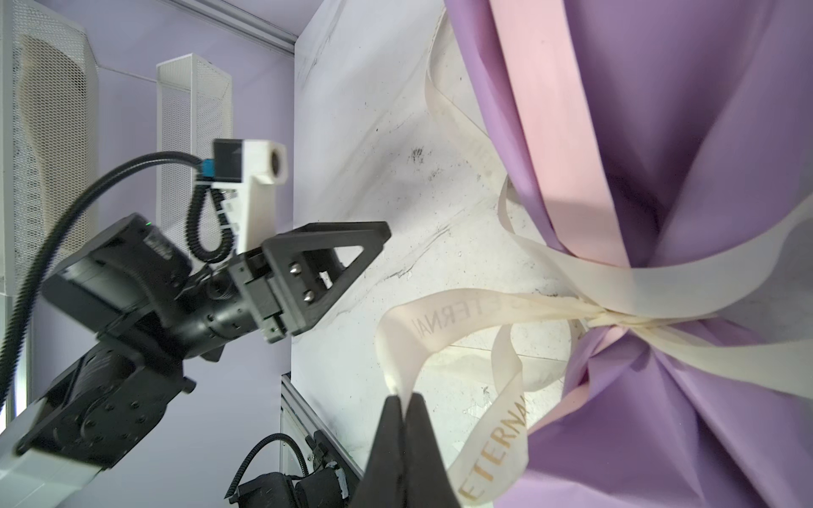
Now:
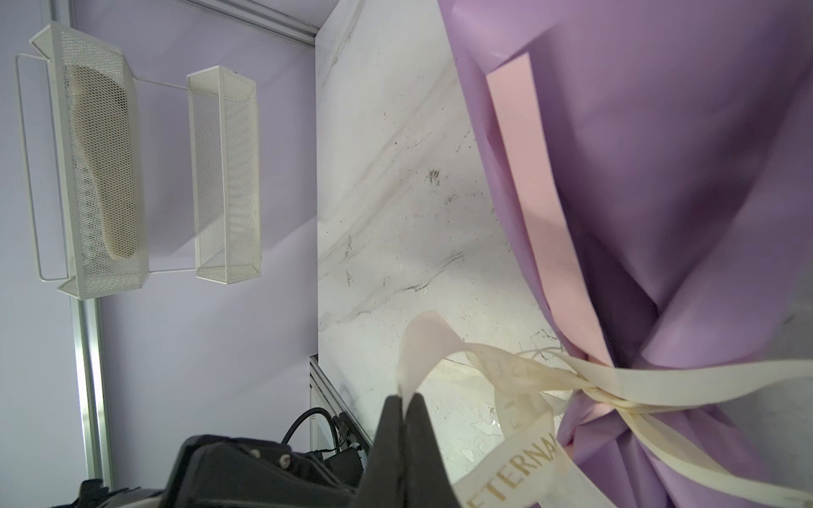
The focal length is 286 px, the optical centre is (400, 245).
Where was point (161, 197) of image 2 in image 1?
[119, 194]
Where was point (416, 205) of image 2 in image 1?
[399, 188]
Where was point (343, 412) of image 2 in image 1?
[318, 430]
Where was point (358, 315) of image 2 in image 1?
[337, 317]
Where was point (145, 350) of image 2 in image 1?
hidden
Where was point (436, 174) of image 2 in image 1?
[419, 152]
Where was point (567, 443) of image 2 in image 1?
[579, 382]
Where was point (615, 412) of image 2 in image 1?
[629, 332]
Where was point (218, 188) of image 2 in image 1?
[185, 186]
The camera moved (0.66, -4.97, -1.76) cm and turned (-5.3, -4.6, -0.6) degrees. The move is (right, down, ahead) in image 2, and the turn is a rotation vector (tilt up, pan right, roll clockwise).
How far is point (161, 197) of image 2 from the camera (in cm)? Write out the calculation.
Same point in image 1: (119, 194)
Lens distortion: small
Corrected for the turn = (119, 194) rotated by (5.3, 4.6, 0.6) degrees = (157, 168)
Disparity in y = 168 - 197 = -29 px
Pixels from centre = 168 - 245 = -77 px
Depth = (focal length * move down - pixels from centre * move ahead) / disparity = (286 * (-4.97) - (-77) * (-1.76)) / (-29) = (-1421.42 - 135.52) / (-29) = -1556.94 / (-29) = 53.7 cm
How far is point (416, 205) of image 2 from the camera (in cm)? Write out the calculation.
Same point in image 1: (399, 188)
Lens distortion: small
Corrected for the turn = (399, 188) rotated by (5.3, 4.6, 0.6) degrees = (423, 160)
Disparity in y = 160 - 205 = -45 px
Pixels from centre = 160 - 245 = -85 px
Depth = (focal length * move down - pixels from centre * move ahead) / disparity = (286 * (-4.97) - (-85) * (-1.76)) / (-45) = (-1421.42 - 149.6) / (-45) = -1571.02 / (-45) = 34.9 cm
